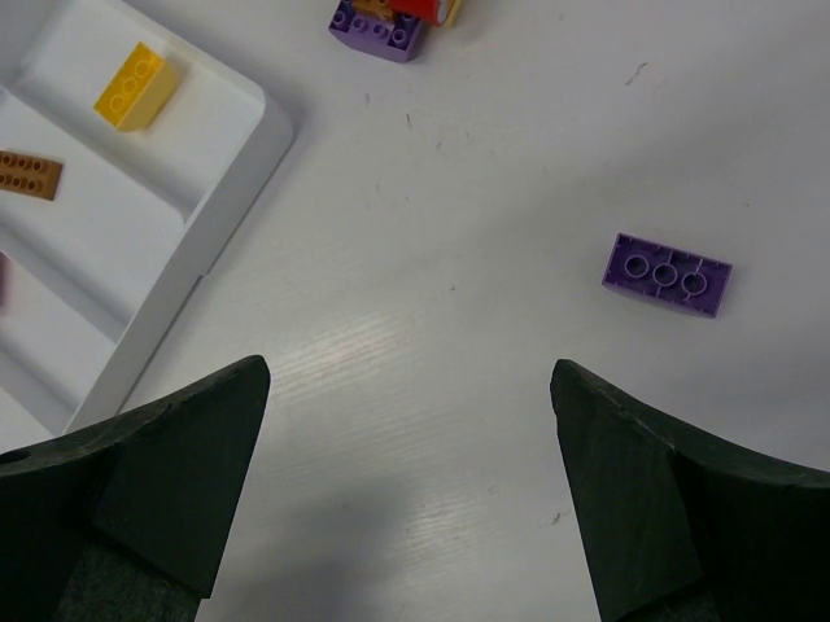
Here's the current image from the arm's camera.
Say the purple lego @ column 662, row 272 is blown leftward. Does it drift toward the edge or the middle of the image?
the middle
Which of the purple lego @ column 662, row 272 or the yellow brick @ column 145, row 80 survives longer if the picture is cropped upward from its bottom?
the yellow brick
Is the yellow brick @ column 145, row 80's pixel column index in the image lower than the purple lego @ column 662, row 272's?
yes
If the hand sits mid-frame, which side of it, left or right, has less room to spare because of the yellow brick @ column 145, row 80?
left
